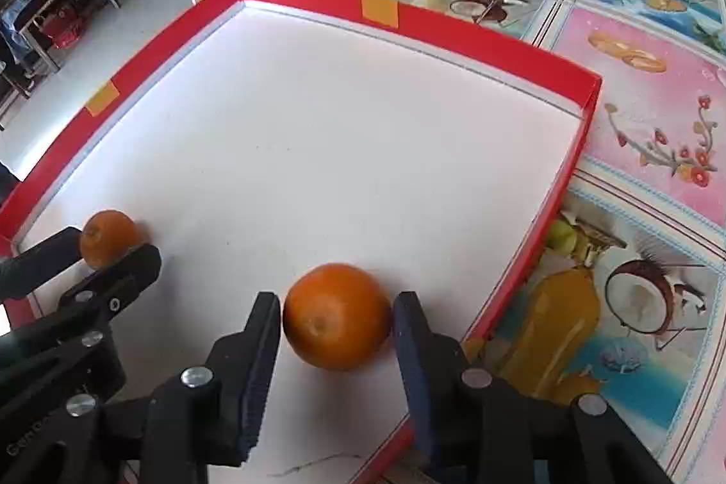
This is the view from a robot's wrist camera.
hey, quick one: if someone slid the red-rimmed white tray at (290, 129) over to the brown round fruit at (336, 317), would it be getting closer to the camera or farther from it? Answer: closer
If the robot picked up the red-rimmed white tray at (290, 129), would it need to carry it left or right to reach the orange at (112, 233)? Answer: left
Tell me if the red-rimmed white tray at (290, 129) is up or down from the orange at (112, 233) in this photo. Answer: up
What is the camera-frame offset (left/right, up/down, forward/back) of the orange at (112, 233) relative to the brown round fruit at (336, 317)? Give it in millimeters. A rough figure will do. Count left and up and forward as positive. Answer: [+101, +21, +43]
